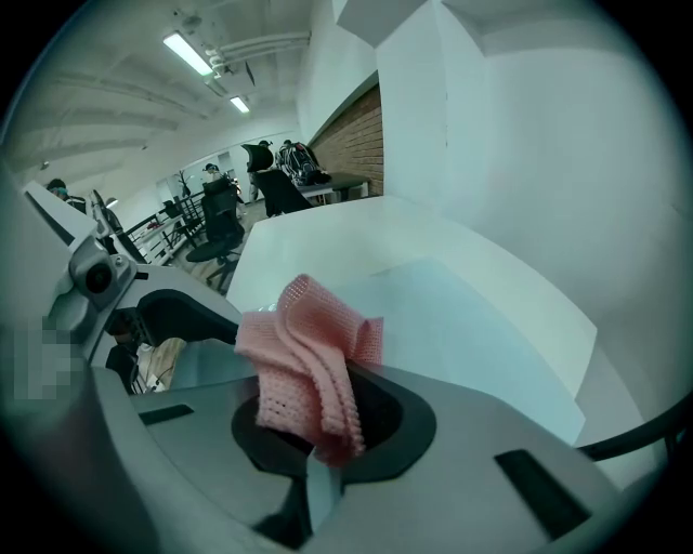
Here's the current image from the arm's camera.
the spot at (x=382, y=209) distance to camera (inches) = 22
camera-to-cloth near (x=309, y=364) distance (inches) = 3
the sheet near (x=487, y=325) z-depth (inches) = 7
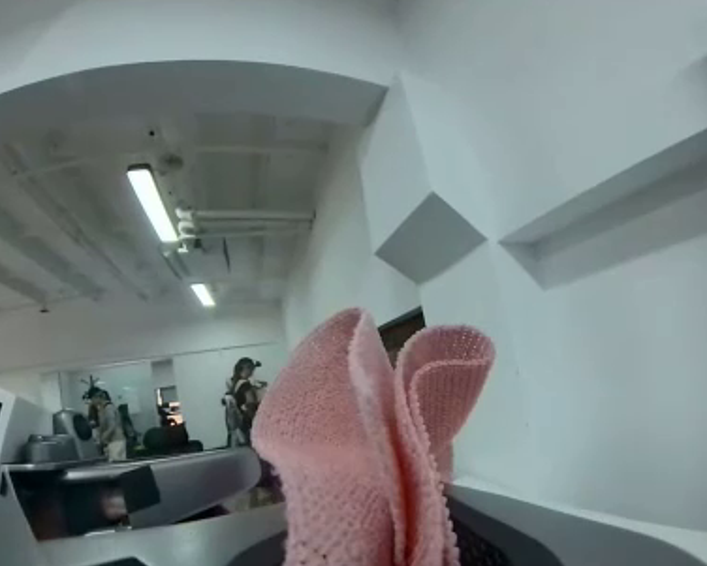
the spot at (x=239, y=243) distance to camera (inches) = 147
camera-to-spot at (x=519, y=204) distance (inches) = 26
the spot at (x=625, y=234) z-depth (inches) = 20
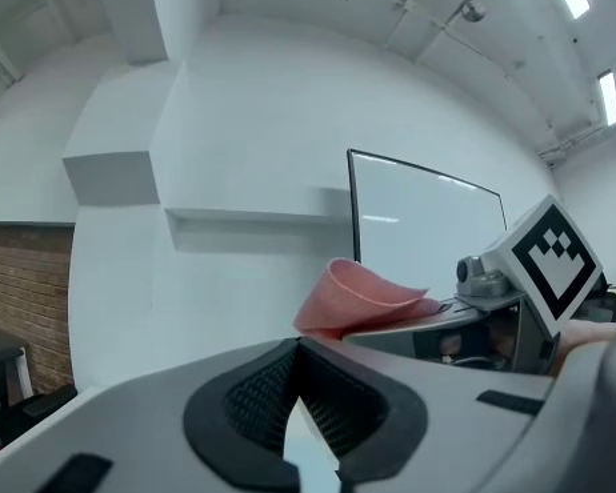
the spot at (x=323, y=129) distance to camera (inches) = 36
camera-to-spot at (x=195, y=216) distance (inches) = 31
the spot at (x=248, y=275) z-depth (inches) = 34
